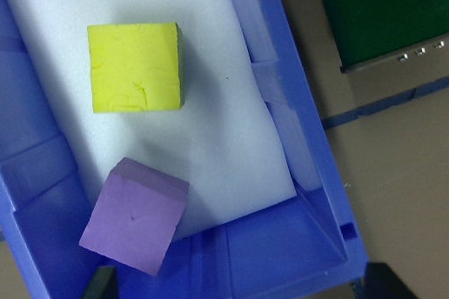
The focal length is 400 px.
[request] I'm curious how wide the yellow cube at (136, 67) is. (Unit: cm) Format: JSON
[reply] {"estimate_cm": 6.2}
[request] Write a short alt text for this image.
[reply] Two colored foam-like blocks in a blue plastic bin, seen from above.
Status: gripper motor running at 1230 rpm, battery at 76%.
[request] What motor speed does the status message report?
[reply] 1230 rpm
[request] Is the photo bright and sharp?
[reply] It is fairly dim and a little soft, but the main objects are still clear.
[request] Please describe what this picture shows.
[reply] A blue plastic bin holds a yellow block and a purple block, with a sheet of white padding lining part of it. The bin rests on a brown surface, and part of a dark green object with a metallic edge is visible at the upper right.
